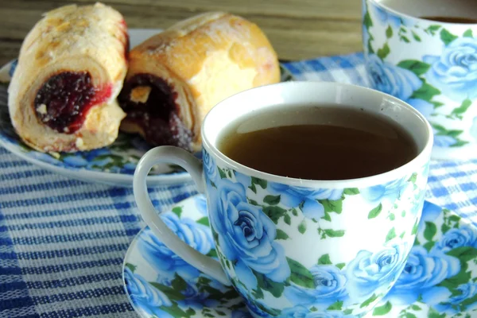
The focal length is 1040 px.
In the depth comparison of the tea at (318, 143) and the golden pastry crust at (199, 67), the closer one is the tea.
The spot at pixel (343, 270) has a depth from the camera of 385 mm.
The distance from the tea at (318, 143) to the golden pastry crust at (199, 67) is 169 mm.
The 3D distance between the cup rim at (327, 183) and the blue floral teacup at (300, 215) comes to 17 mm.
From the viewpoint of this photo, the blue floral teacup at (300, 215) is 373 mm away.
In this image, the depth of the cup rim at (327, 183) is roughly 365 mm.
Depth-wise, of the spot at pixel (226, 79) and the spot at pixel (323, 188), the nearer is the spot at pixel (323, 188).
